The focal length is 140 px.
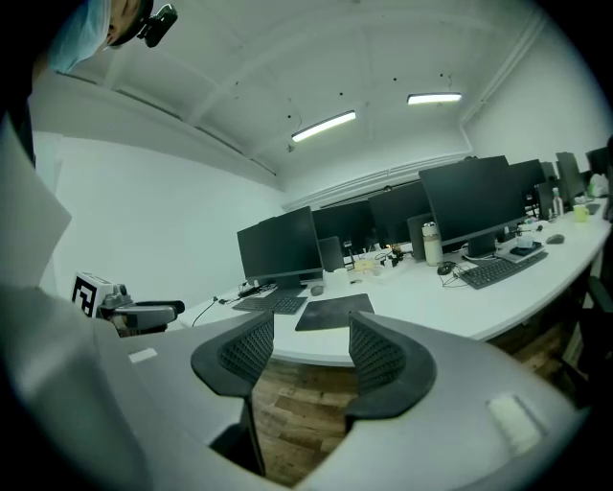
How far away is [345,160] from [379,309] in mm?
3810

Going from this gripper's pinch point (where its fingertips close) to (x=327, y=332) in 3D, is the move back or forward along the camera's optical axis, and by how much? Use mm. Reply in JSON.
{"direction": "forward", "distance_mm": 273}

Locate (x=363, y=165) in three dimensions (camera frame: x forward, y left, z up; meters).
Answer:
(3.185, -1.381, 1.907)

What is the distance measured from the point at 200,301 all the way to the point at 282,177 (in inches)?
152.54

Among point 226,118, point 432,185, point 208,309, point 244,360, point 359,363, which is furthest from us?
point 226,118

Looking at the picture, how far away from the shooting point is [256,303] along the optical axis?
0.694 metres

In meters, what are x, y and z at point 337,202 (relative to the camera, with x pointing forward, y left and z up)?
(3.685, -0.795, 1.053)

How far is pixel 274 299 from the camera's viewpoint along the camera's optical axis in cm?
69.6

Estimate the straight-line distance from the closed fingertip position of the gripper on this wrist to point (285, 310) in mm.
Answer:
510

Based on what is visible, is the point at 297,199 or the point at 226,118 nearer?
the point at 226,118

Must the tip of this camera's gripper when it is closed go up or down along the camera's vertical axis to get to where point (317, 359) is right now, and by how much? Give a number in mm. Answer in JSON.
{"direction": "down", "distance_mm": 232}

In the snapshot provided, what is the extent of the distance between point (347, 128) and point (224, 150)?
111.88 inches

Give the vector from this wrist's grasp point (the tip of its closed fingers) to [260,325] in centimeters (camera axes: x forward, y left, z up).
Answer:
(-1.7, 2.6, -0.5)

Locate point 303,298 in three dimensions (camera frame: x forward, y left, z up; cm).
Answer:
(63.4, 2.0, -25.6)

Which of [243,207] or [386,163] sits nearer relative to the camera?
[243,207]

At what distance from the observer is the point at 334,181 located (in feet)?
11.608

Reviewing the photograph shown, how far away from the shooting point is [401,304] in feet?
1.304

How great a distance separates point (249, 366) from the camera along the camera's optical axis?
6.9 centimetres

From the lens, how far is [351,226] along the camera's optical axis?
106.1cm

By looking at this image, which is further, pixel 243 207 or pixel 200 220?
pixel 243 207

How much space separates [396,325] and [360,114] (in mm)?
3925

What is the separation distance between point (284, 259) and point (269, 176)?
12.347ft

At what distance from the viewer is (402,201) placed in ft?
2.732

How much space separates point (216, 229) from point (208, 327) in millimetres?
2270

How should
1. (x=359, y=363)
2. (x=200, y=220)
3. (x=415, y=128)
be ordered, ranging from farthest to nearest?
(x=415, y=128) > (x=200, y=220) > (x=359, y=363)

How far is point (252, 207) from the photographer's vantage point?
278.1 centimetres

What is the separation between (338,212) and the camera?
1.046 metres
